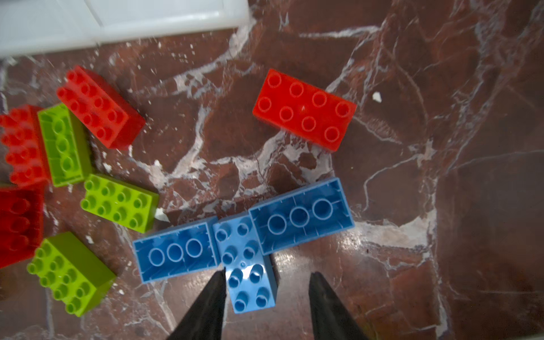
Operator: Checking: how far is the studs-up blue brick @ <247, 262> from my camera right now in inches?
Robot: 5.4 inches.
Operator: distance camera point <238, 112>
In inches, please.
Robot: 6.2 inches.
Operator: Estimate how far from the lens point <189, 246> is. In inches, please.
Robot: 5.6 inches.
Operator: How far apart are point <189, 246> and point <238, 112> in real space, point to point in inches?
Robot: 4.1 inches.
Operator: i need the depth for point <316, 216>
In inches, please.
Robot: 5.0 inches.
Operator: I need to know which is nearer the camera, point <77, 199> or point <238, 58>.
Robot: Point <238, 58>.
